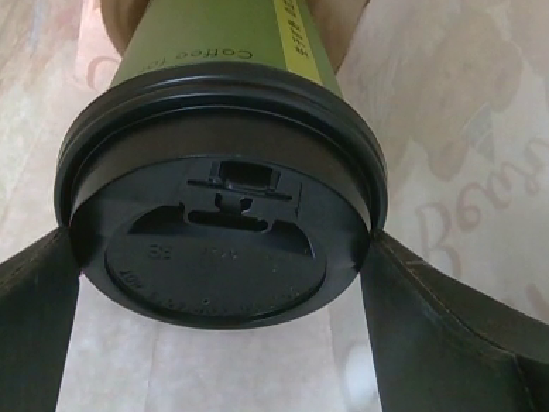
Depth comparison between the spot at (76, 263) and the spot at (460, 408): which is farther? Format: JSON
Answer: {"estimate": "spot at (76, 263)"}
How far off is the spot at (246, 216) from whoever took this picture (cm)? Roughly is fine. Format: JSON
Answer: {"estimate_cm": 13}
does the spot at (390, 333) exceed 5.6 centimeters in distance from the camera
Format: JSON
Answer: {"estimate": true}
